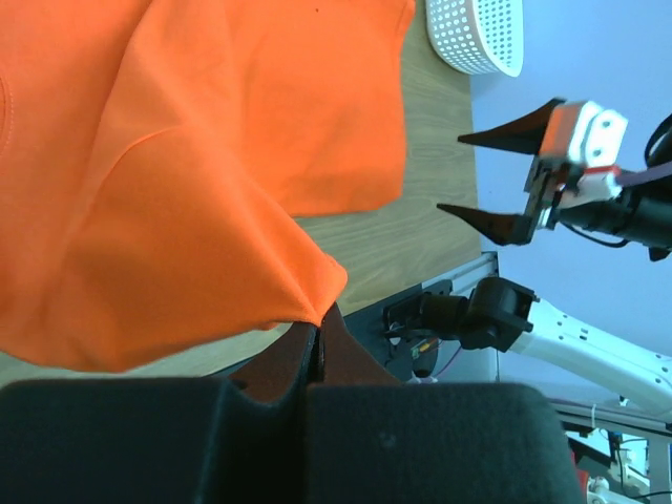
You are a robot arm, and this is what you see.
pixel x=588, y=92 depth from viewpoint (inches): 27
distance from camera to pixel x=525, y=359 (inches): 33
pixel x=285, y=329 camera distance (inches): 16
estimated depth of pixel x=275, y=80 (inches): 15
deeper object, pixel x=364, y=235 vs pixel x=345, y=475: pixel x=364, y=235
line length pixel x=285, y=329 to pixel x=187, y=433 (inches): 15
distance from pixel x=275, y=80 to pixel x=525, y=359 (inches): 29
